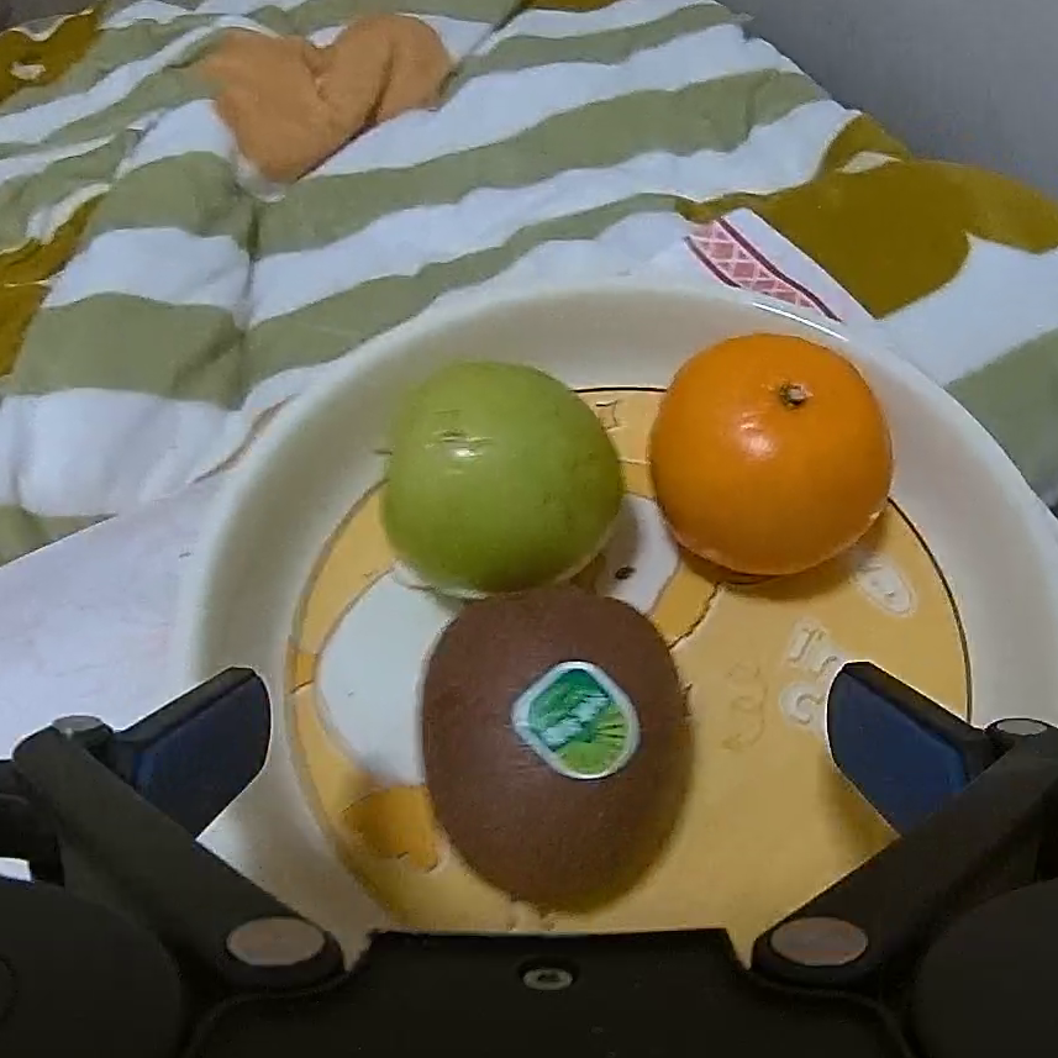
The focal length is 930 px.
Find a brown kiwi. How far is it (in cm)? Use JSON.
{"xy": [551, 714], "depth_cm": 15.9}
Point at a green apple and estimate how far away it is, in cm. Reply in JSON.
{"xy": [503, 479], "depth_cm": 19.2}
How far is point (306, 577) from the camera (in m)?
0.219
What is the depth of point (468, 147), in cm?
67.8
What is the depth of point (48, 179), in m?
0.655
